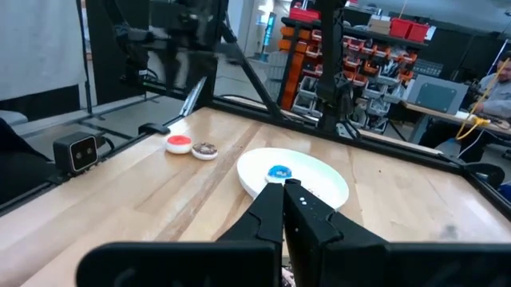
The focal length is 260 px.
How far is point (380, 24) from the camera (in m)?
1.95
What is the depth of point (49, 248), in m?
0.26
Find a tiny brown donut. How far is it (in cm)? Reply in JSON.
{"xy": [204, 150], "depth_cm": 48.8}
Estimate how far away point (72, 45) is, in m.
2.04
